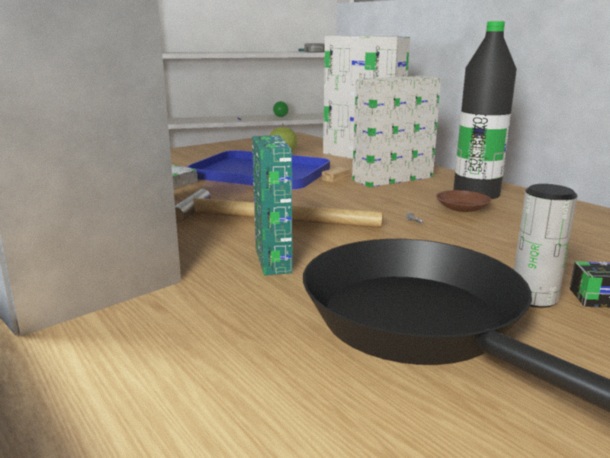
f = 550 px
Which is the more faraway one, the bowl at (463, 199) or the can at (545, 240)? Return JSON. -> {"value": "bowl"}
Which is at a greater distance from the camera, the bottle at (486, 115) or the box at (273, 203)? Return JSON. -> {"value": "bottle"}
Which is the far one, point (418, 137) or point (60, 127)? Return JSON. -> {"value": "point (418, 137)"}
How far would I have to move to get from point (323, 272) to the box at (273, 203) in a straight line? Report lengths in cm. Return JSON. -> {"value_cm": 10.7}
What depth would a depth sensor at the camera report for point (78, 290)? Report lengths in cm. Return JSON. -> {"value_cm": 59.4}
